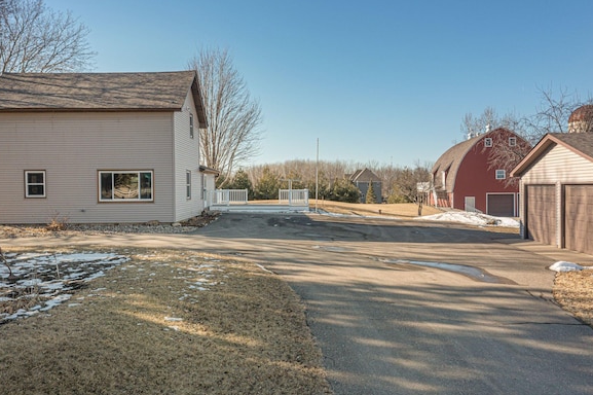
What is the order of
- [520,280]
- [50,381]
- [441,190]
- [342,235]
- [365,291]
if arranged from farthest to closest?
[441,190], [342,235], [520,280], [365,291], [50,381]

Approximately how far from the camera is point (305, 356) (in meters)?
4.25

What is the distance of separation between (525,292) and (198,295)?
19.3 ft

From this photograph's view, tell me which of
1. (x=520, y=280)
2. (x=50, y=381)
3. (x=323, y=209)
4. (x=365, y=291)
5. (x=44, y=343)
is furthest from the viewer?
(x=323, y=209)

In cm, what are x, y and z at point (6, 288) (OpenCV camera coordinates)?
(-434, 136, 579)

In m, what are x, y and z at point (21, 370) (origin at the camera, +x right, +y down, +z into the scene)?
(-2.37, 1.49, 3.33)

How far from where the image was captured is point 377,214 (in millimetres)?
32734

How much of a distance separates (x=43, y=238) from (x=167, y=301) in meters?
10.2

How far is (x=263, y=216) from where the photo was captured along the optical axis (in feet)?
73.3

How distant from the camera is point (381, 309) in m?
6.09

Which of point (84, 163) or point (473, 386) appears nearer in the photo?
point (473, 386)

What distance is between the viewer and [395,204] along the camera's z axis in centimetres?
4601

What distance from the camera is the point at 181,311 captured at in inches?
208

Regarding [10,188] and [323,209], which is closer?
[10,188]

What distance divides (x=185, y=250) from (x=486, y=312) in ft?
24.5

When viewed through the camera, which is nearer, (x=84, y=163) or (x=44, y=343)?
(x=44, y=343)

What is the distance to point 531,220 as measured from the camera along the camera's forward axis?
15.2m

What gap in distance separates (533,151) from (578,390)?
41.5 feet

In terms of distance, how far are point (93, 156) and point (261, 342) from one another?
15.2 meters

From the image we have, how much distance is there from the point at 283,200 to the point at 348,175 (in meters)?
45.7

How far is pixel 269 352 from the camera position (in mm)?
4259

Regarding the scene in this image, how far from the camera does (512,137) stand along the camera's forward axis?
109 ft

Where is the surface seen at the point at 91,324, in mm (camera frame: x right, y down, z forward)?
(-2349, 1456, 4465)
